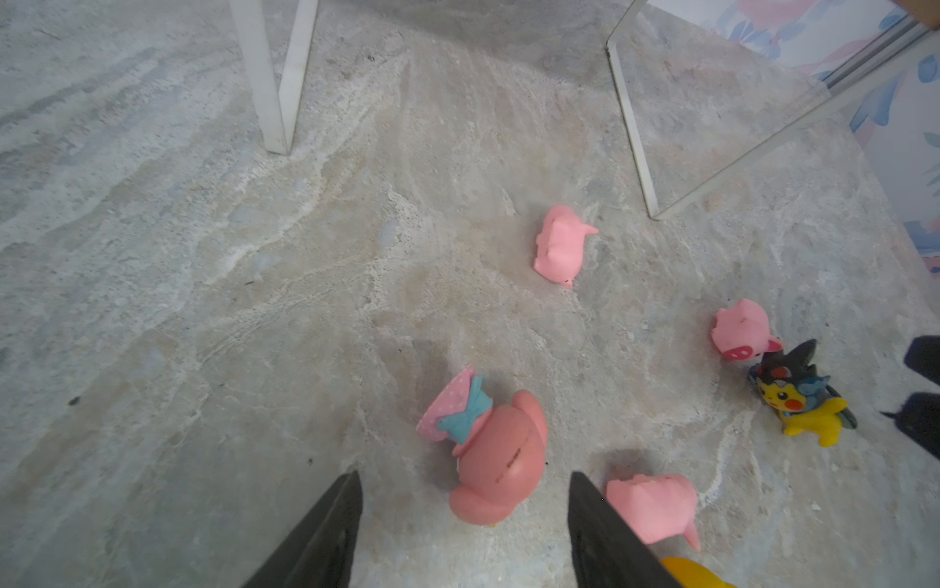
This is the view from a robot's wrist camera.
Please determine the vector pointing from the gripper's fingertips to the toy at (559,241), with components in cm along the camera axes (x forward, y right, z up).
[10.5, 5.9, 8.3]

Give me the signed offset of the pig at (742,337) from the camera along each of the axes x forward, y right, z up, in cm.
[22.6, 19.3, -2.5]

